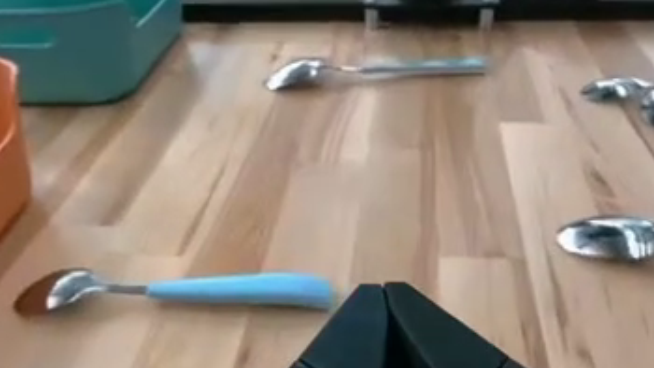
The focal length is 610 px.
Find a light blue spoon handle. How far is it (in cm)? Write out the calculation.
Location: (284, 288)
Edge pixels: (150, 284), (333, 291)
Size in pixels = sqrt((333 - 150)^2 + (291 - 284)^2) = 183 px
Actual size ≈ 8.8 cm
Distance = focal length * actual size / size in pixels = 610 * 8.8 / 183 = 29.3 cm
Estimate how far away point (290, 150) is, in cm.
40.1
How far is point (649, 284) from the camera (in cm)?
28.5
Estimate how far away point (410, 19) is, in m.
0.575
